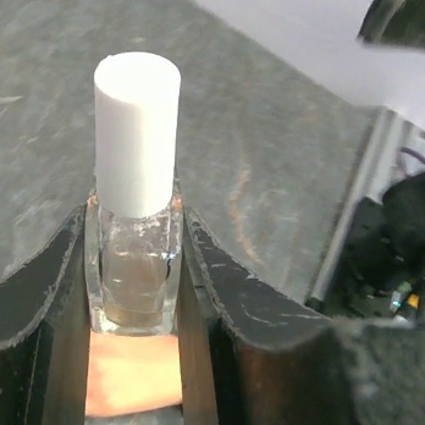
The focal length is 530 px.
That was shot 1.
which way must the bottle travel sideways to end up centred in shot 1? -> right
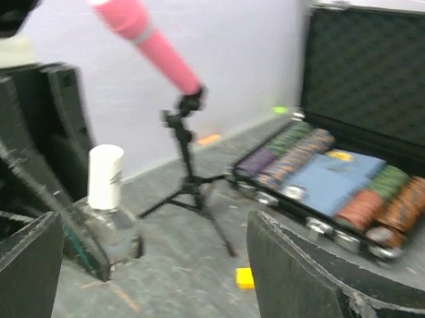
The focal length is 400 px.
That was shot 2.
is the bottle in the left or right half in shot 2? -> left
